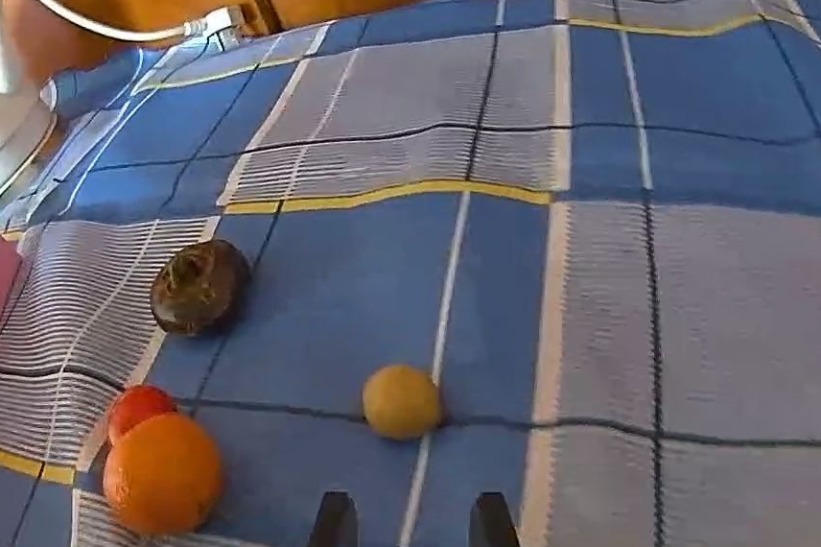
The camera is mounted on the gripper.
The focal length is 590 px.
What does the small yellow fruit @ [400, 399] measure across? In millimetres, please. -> 25mm
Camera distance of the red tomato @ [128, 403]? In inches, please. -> 8.0in
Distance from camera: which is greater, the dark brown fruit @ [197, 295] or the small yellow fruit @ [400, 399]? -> the dark brown fruit
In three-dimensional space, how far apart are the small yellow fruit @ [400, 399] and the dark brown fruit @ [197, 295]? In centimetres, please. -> 10.4cm
